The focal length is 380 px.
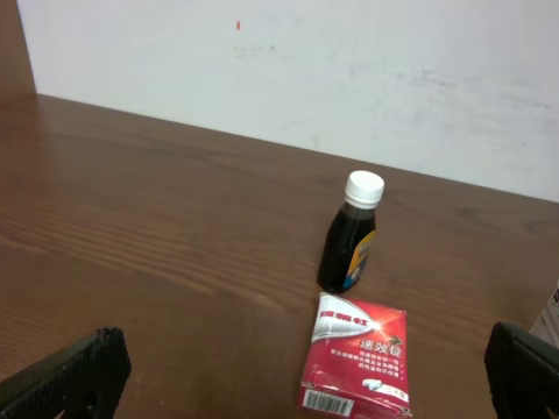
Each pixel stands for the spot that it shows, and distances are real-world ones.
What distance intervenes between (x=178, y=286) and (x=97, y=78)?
0.454 m

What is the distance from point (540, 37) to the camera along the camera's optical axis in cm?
45.8

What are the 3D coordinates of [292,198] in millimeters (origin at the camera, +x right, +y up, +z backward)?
(18, 14, -485)

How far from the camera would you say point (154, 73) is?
600mm

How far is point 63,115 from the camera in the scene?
2.009 feet

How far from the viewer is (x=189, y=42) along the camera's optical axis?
561mm

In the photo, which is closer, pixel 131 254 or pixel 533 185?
pixel 131 254

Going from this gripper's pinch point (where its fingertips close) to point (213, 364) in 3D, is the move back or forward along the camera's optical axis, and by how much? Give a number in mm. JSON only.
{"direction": "forward", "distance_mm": 179}

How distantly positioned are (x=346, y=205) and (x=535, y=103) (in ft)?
1.230

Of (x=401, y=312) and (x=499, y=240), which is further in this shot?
(x=499, y=240)

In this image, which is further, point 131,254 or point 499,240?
point 499,240

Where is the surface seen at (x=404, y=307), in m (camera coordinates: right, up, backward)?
(0.116, -0.091, -0.342)

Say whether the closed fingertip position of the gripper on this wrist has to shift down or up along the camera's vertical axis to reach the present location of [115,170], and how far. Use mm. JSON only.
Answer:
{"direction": "up", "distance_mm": 83}

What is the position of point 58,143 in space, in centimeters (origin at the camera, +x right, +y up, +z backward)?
(-30.3, 9.1, -53.4)

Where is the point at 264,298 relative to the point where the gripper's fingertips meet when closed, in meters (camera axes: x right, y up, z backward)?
(-0.016, -0.044, -0.238)

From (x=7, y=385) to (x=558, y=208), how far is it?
680mm

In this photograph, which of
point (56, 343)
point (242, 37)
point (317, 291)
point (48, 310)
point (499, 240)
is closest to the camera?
point (56, 343)

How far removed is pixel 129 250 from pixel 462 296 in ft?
1.075

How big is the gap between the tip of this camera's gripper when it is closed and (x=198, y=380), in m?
0.196

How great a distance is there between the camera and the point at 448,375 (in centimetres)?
28.7

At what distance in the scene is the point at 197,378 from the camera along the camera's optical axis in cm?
26.3

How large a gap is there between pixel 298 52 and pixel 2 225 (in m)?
0.409

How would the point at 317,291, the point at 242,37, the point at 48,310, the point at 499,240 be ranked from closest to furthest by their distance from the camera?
the point at 48,310, the point at 317,291, the point at 499,240, the point at 242,37

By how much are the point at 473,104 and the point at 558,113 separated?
11.5cm

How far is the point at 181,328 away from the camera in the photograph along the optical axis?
0.298m

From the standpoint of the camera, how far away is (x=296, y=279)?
0.358 m

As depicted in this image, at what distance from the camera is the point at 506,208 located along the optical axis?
20.91 inches
